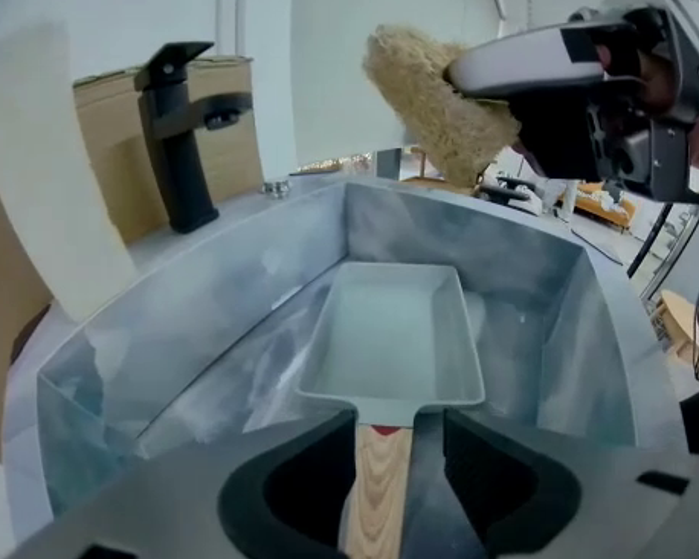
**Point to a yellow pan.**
no yellow pan in view

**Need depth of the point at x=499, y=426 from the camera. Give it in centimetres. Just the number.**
5.6

